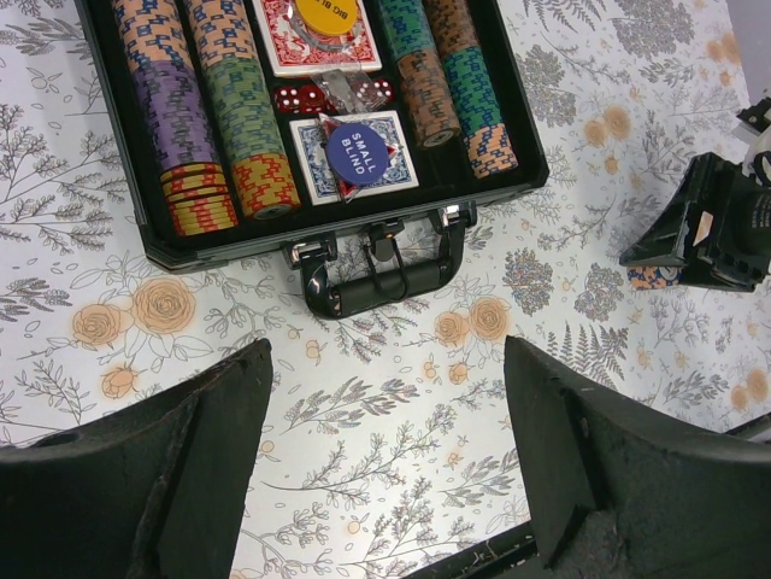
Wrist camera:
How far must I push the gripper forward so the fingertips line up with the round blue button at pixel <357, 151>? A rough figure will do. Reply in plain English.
About 22 cm along the axis.
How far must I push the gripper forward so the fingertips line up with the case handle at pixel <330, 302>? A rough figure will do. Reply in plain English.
About 13 cm along the axis.
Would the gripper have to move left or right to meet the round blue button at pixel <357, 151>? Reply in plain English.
My answer: left.
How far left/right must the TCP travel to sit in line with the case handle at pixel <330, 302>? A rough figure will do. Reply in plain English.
It comes to 4 cm left.
